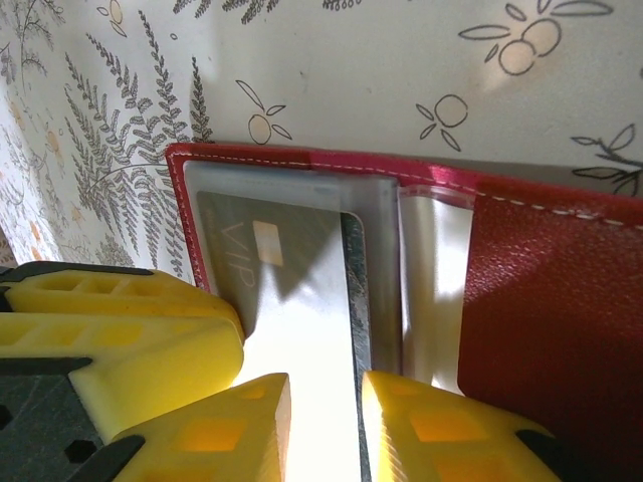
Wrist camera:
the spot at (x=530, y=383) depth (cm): 7
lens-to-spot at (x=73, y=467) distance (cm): 8
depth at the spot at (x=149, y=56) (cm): 12
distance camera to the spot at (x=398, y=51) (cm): 7
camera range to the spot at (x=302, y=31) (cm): 8
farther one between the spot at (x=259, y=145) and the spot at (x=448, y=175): spot at (x=259, y=145)
